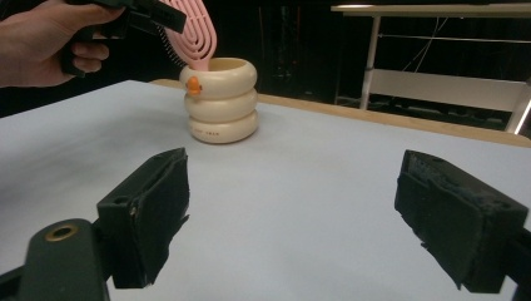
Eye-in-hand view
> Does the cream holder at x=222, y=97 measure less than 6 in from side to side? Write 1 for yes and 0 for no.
1
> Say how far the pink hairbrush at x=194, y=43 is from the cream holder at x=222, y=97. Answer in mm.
75 mm
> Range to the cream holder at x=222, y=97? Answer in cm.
Roughly 33.9 cm.
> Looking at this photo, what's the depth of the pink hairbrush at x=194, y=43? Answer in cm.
Looks like 33.7 cm.
